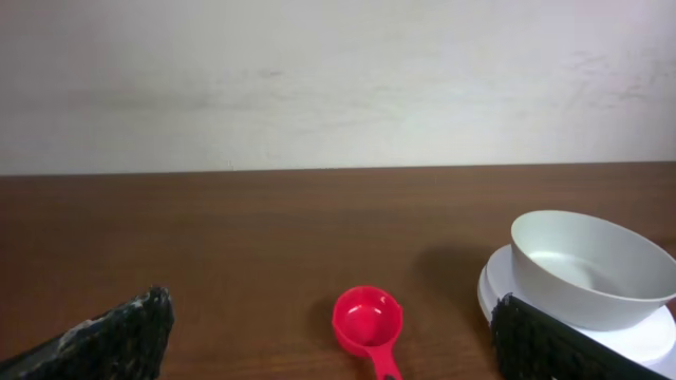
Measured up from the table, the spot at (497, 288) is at 39 millimetres.
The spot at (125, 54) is 194 millimetres above the table.
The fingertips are 183 millimetres off the table.
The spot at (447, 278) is 0 millimetres above the table.
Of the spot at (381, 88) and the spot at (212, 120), the spot at (381, 88) is higher.
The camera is 257 millimetres above the table.
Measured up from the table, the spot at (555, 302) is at 60 millimetres.
